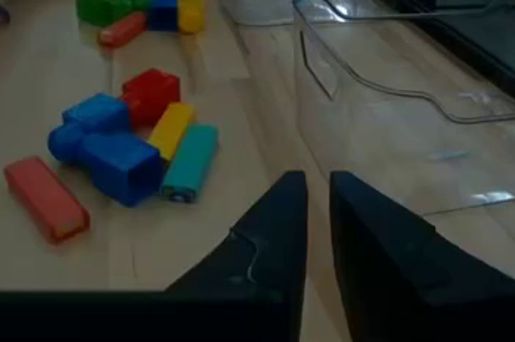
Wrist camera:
[request] Could you estimate how far the red block at x=58, y=213 is from the camera? Use millimetres.
[reply] 292
[request] Distance and direction, both horizontal and vertical, from the gripper's aim to the red block at x=58, y=213? Use millimetres. Use signs: + is left and up.
[reply] [143, -106]
[request] What's the approach-axis offset to the yellow block at x=167, y=136 from the fingertips? Use millimetres.
[reply] 239
[request] How should I move, left or right, to get my gripper in line with the yellow block at x=167, y=136?
[reply] left
